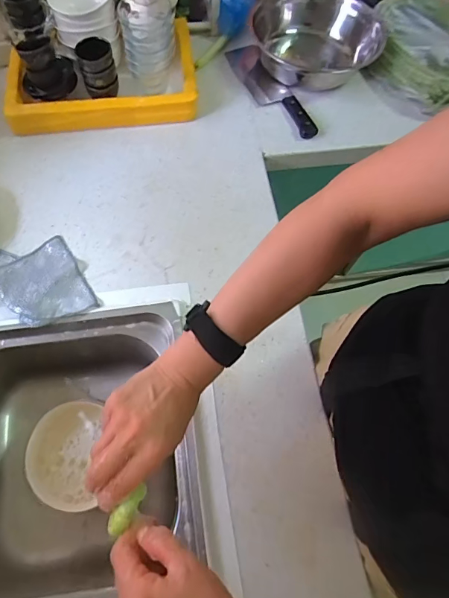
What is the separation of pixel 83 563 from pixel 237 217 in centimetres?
54.8

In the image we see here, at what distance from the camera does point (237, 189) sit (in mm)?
707

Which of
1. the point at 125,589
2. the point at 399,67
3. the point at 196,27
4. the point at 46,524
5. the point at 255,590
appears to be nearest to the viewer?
the point at 125,589

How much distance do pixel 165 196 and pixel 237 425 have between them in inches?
14.84

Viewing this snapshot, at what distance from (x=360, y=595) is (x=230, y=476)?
0.177 meters

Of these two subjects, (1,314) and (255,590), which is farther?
(1,314)

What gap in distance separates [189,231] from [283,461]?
35.6 cm

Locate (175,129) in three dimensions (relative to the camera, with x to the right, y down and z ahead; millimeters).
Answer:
(-92, -315, 751)

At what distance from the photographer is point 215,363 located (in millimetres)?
392

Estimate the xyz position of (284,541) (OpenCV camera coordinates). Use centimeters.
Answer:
(6.6, 27.5, 51.5)

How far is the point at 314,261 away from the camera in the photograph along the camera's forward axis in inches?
13.98

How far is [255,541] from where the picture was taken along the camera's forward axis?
510 mm

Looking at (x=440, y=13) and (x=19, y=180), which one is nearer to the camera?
(x=19, y=180)

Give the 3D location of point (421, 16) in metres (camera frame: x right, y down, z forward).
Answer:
(0.379, -0.548, 0.804)

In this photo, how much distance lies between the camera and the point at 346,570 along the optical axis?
506mm

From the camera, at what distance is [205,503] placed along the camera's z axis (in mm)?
525

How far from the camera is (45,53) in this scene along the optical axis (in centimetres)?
65.7

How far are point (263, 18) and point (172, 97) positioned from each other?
0.293m

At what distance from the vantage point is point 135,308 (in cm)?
60.3

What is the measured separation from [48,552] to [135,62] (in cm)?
75.2

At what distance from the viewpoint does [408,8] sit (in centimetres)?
81.5

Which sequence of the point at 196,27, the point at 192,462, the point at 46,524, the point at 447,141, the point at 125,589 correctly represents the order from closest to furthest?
the point at 447,141 < the point at 125,589 < the point at 192,462 < the point at 46,524 < the point at 196,27

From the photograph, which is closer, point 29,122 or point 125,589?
point 125,589
